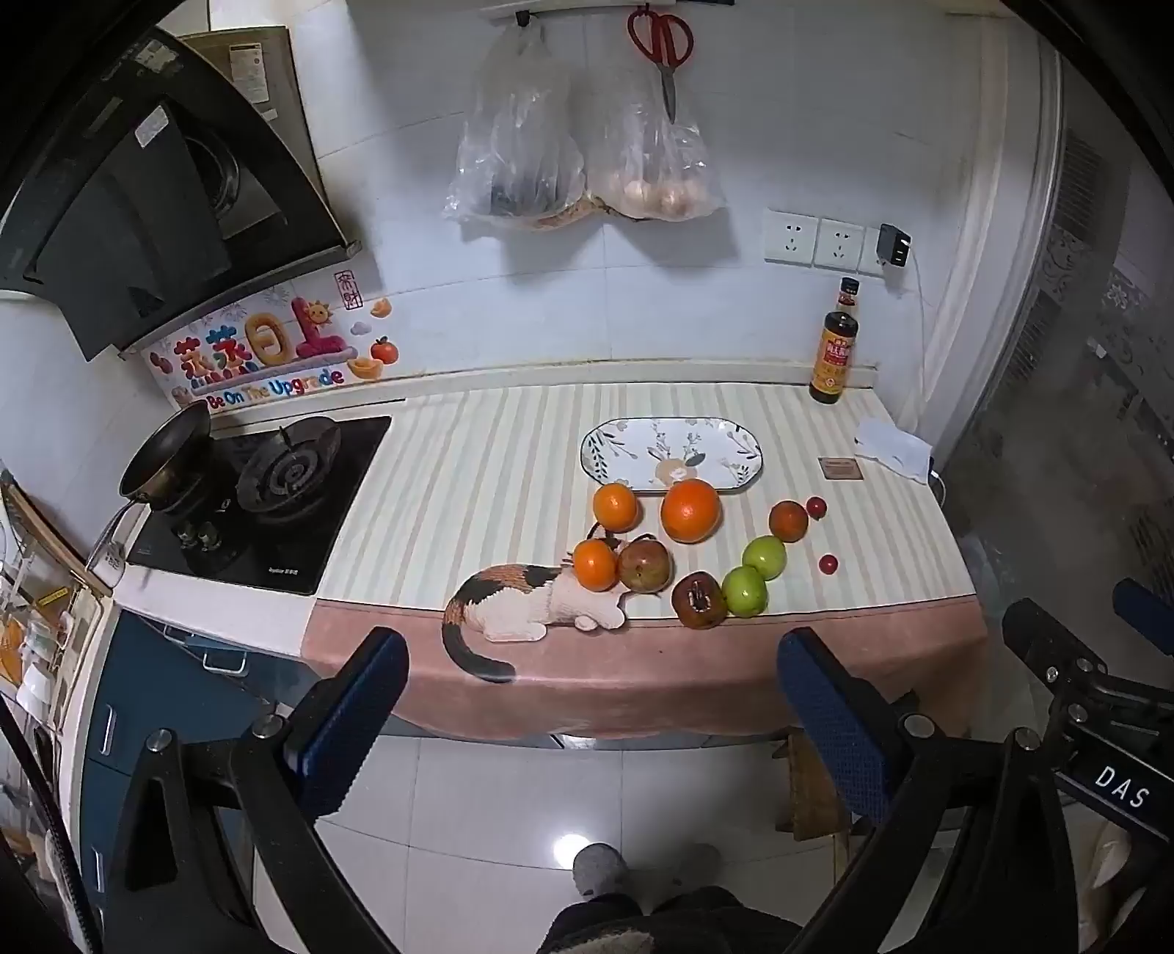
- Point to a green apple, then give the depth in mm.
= <745, 591>, 491 mm
